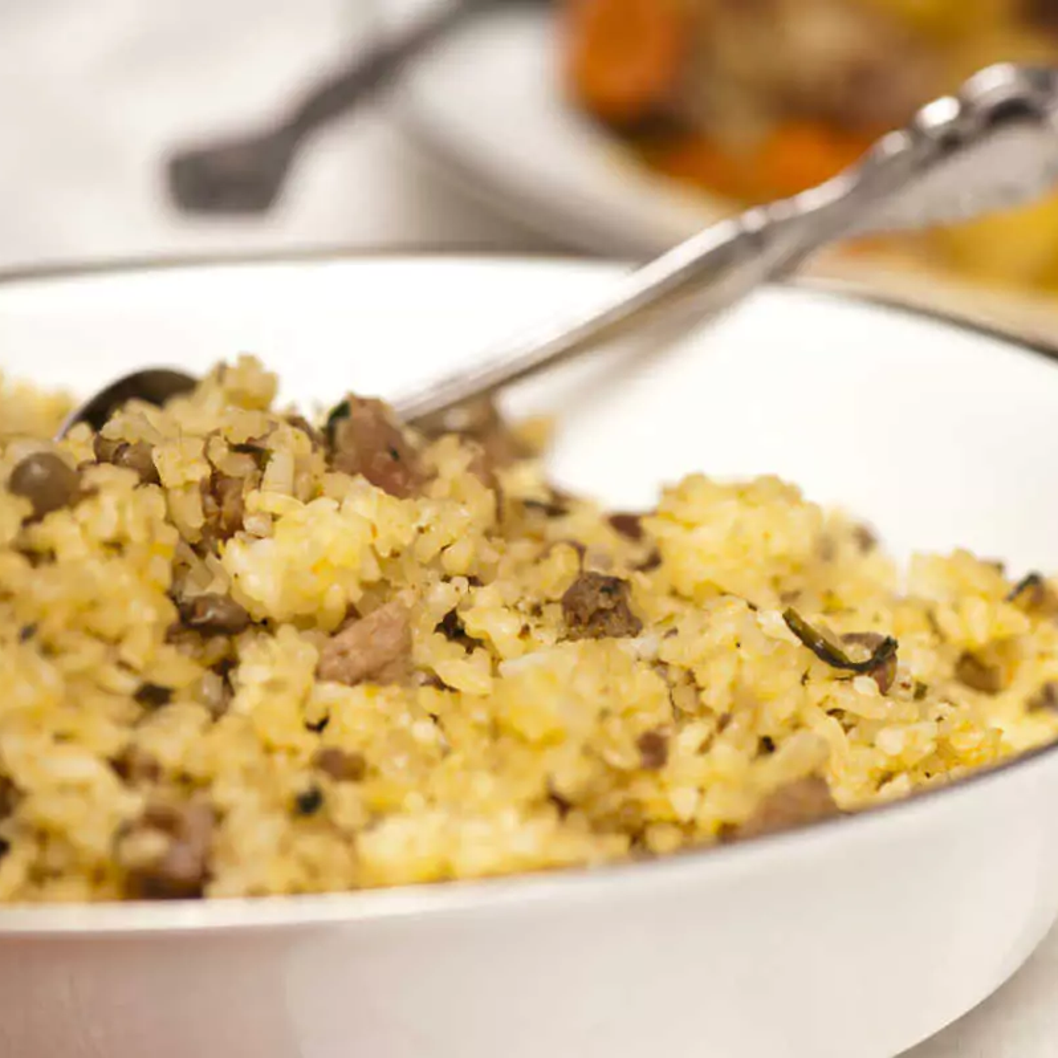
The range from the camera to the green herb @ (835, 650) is 0.342 m.
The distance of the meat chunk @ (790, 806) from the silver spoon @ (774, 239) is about 0.144 m.
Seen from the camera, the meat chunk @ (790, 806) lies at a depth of 0.312 m.
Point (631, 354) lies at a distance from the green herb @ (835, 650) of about 0.105 m.
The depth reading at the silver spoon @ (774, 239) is 0.433 m.
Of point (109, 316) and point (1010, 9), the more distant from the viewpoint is point (1010, 9).
